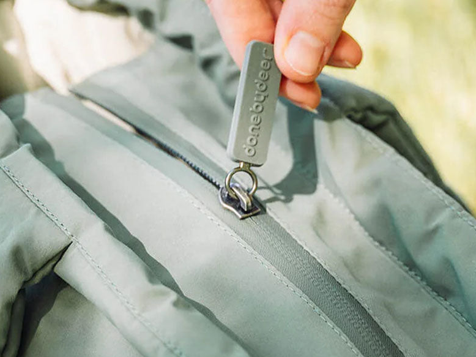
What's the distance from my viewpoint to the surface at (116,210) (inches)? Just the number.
14.2
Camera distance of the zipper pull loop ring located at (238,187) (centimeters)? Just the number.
36.8
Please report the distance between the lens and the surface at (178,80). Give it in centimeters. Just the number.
41.8
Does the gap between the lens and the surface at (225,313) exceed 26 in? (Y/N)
N.
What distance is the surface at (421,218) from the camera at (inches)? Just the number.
14.3
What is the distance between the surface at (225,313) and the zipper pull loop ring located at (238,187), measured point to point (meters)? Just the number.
0.049
